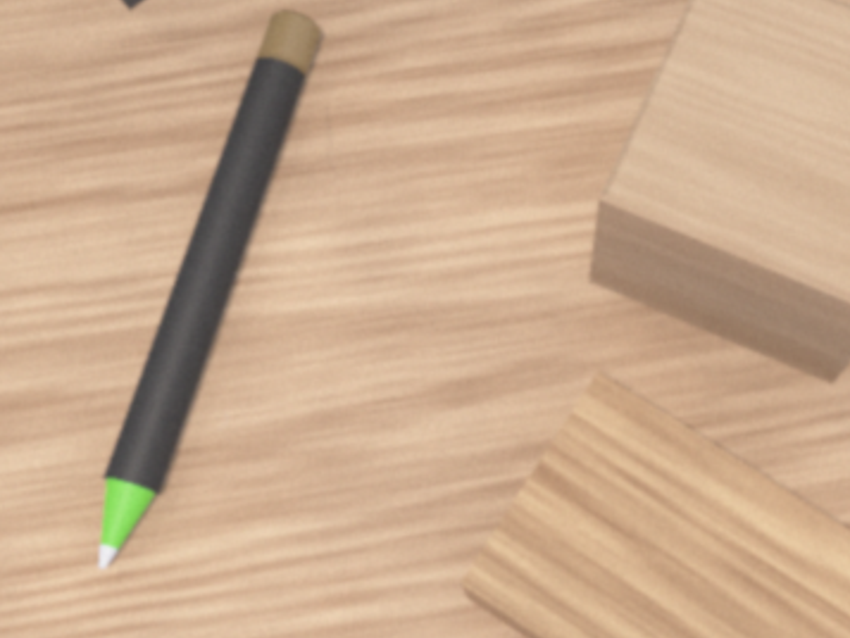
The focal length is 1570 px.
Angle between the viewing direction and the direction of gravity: 16 deg
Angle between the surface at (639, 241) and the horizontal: 90 deg
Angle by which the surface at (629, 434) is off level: 0 deg
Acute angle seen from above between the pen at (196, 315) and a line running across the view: 74 deg
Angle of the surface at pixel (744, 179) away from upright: 90 deg
